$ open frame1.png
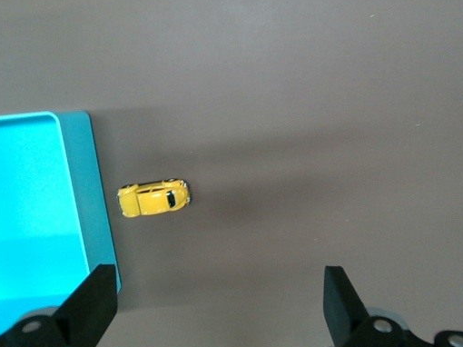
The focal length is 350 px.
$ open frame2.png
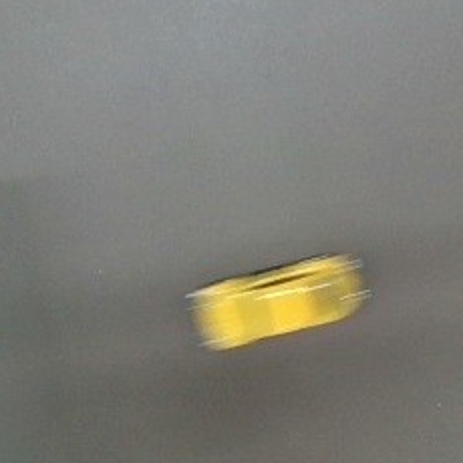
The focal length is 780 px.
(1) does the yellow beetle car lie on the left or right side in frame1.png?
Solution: Left.
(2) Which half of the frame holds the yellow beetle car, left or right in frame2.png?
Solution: Right.
